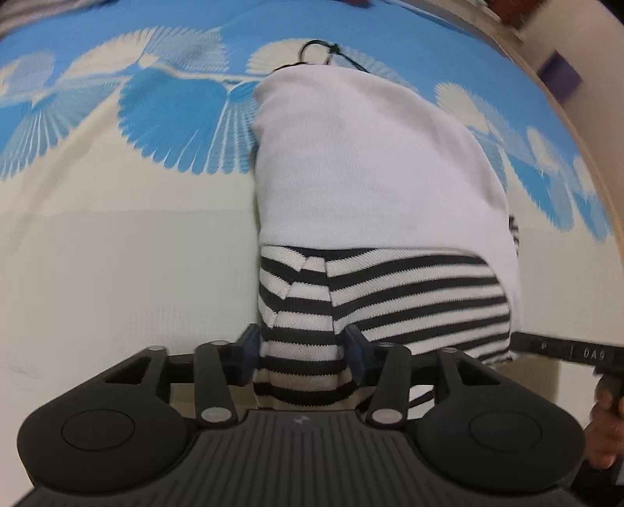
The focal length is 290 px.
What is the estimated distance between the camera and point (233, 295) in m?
0.219

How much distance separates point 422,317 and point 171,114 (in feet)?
1.001

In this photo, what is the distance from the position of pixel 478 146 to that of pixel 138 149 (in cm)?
33.9

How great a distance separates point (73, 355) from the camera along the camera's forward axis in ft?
0.549

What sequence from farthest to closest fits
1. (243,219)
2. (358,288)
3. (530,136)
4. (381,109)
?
(530,136)
(243,219)
(381,109)
(358,288)

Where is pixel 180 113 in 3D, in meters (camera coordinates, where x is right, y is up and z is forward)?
(-0.133, 0.158, 0.264)

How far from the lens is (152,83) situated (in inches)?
10.53

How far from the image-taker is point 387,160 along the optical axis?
18.4cm

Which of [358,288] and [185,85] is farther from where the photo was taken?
[185,85]

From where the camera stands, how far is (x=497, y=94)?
20.87 inches

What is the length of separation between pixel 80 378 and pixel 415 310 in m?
0.252

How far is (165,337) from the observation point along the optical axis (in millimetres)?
196

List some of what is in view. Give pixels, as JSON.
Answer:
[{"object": "black cord", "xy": [335, 48]}]

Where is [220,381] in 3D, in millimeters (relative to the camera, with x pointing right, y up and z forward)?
(-24, -34, 75)

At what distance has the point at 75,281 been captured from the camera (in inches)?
7.30

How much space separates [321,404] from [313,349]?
0.033 metres

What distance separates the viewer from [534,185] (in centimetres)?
42.1
